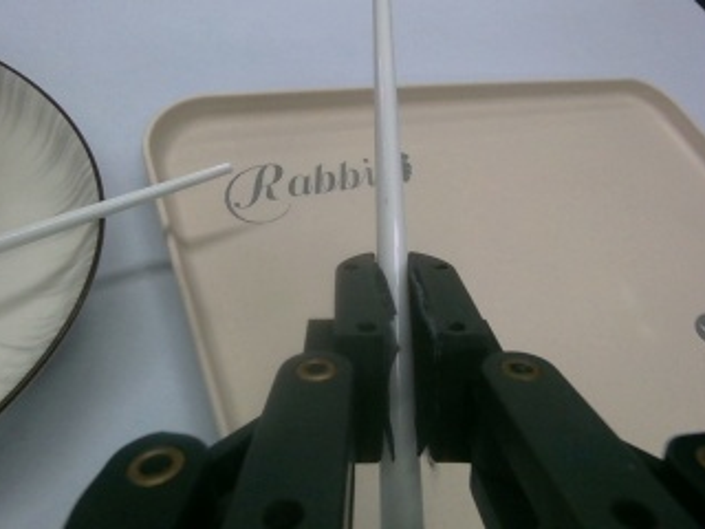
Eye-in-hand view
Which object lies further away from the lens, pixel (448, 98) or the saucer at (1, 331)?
pixel (448, 98)
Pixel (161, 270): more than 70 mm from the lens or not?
yep
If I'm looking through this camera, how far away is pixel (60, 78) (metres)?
0.212
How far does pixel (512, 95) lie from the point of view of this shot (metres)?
0.308
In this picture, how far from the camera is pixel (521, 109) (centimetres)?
30.8
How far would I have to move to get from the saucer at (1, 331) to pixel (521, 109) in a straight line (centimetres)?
29.8
